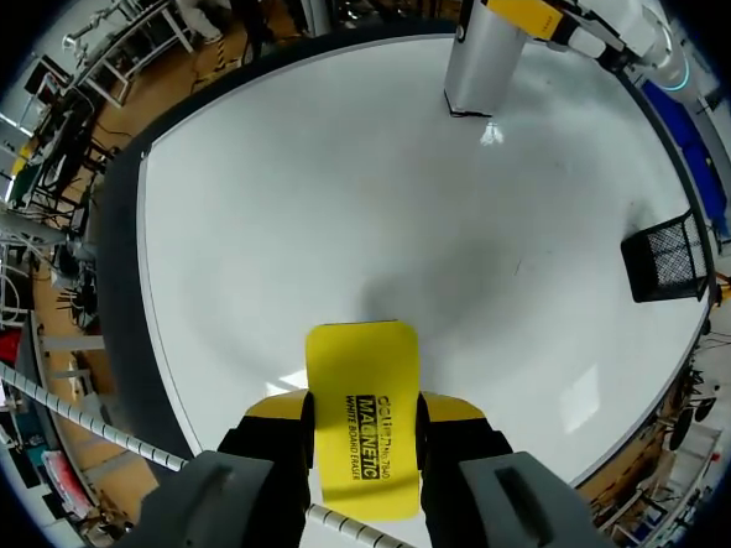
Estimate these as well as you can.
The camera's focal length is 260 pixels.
Q1. Pixel (485, 368) is how far from the yellow whiteboard eraser @ (361, 401) (mm)? Number only.
A1. 126

Q2. Which one is more distant from the lens: the yellow whiteboard eraser @ (361, 401) or pixel (252, 182)?
A2. pixel (252, 182)

Q3. Tell me the distance from the viewpoint to pixel (434, 142). Use mm. Number only.
A3. 206

Q4. Between pixel (252, 182) and pixel (299, 387), what's the distance (mm)? Number only.
A4. 180

Q5. If I'm looking through this camera, how far away is pixel (356, 450) (mm)? Number only.
A5. 89

Q6. How long would a straight line from pixel (405, 231) to pixel (434, 142) be (mm)? Number only.
A6. 91

Q7. Say the depth of pixel (485, 368). Use mm. Number only.
A7. 176

Q8. How far is pixel (197, 172) to pixel (356, 450) (mm)? Number only.
A8. 282

